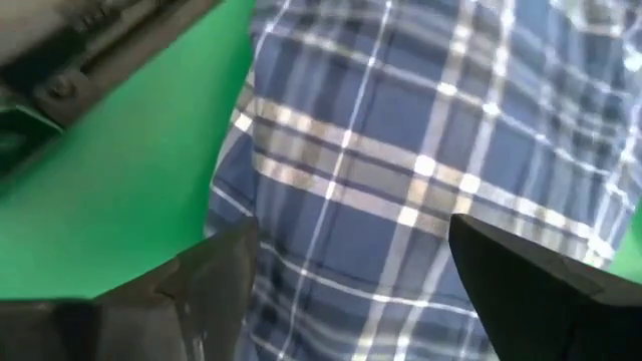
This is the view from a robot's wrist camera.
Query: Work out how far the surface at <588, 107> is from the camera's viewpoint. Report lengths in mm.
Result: 145 mm
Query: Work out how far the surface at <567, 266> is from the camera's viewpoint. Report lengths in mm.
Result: 68 mm
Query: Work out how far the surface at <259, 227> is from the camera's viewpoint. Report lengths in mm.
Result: 121 mm
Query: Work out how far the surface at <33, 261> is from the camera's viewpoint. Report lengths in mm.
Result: 118 mm
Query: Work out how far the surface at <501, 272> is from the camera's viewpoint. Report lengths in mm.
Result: 79 mm
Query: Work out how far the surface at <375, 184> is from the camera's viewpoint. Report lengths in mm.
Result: 114 mm
